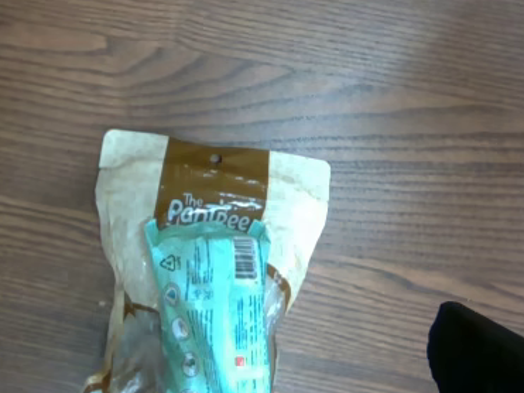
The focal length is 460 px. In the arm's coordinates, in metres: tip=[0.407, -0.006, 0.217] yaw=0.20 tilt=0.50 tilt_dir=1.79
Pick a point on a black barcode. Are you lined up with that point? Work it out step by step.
Black barcode: pixel (246, 243)
Going straight down, the gripper lands at: (205, 229)
Error right in the picture ≈ 0.025 m
Error up in the picture ≈ -0.008 m
Picture right, in the arm's axes = (cos(yaw), sin(yaw)) = (cos(0.20), sin(0.20)) = (0.980, 0.199)
Picture up, in the arm's axes = (-sin(yaw), cos(yaw)) = (-0.199, 0.980)
Move = error right × picture right + error up × picture up = 0.025 × (0.980, 0.199) + (-0.008) × (-0.199, 0.980) = (0.026, -0.003) m
Goal = tip + move = (0.407, -0.006) + (0.026, -0.003) = (0.433, -0.009) m
Distance to move = √(0.026² + (-0.003)²) = 0.026 m
Lined up (within 0.02 m)? 0.026 ≥ 0.02, so no
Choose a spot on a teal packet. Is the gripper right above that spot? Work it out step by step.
Teal packet: pixel (208, 256)
Going straight down, the gripper lands at: (205, 229)
Error right in the picture ≈ 0.002 m
Error up in the picture ≈ -0.015 m
Picture right, in the arm's axes = (cos(yaw), sin(yaw)) = (cos(0.20), sin(0.20)) = (0.980, 0.199)
Picture up, in the arm's axes = (-sin(yaw), cos(yaw)) = (-0.199, 0.980)
Move = error right × picture right + error up × picture up = 0.002 × (0.980, 0.199) + (-0.015) × (-0.199, 0.980) = (0.005, -0.014) m
Goal = tip + move = (0.407, -0.006) + (0.005, -0.014) = (0.412, -0.020) m
Distance to move = √(0.005² + (-0.014)²) = 0.015 m
Lined up (within 0.02 m)? 0.015 < 0.02, so yes
